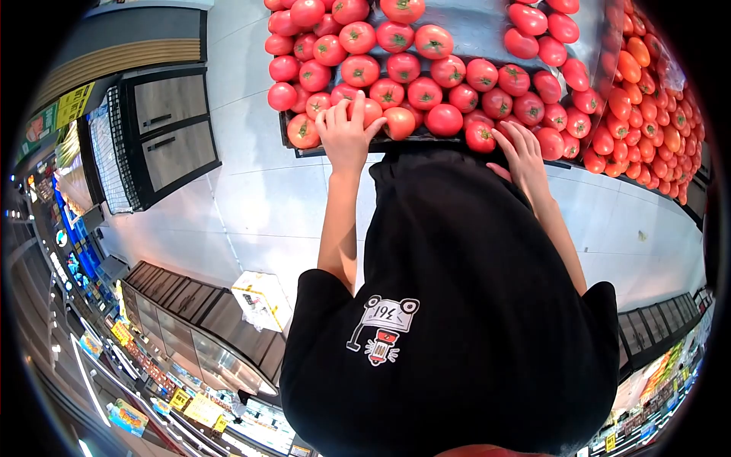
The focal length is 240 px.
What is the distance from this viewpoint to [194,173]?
1352mm

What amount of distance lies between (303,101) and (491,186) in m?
0.431

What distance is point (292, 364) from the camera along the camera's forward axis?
24.3cm

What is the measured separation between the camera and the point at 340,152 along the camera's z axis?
16.13 inches

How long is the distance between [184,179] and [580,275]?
6.737ft

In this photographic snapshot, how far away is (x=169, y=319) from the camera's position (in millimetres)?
2070

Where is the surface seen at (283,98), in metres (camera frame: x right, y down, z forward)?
(-0.174, -0.301, 0.415)

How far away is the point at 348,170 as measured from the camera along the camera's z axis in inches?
16.94

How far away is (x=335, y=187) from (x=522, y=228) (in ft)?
1.104

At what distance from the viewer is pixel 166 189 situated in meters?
1.135

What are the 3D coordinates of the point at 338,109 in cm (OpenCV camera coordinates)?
(-4.9, -23.6, 38.1)

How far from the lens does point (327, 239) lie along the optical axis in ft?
1.534

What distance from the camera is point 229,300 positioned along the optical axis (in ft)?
6.828

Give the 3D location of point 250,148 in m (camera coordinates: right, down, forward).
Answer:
(-0.858, -0.679, 1.508)

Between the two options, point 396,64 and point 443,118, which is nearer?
point 396,64

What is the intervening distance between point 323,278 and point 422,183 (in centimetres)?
23.0

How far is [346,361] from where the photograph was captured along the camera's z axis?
0.216 meters

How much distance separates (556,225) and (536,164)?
0.121 meters

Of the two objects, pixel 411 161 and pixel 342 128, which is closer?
pixel 342 128

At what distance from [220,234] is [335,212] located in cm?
211.6
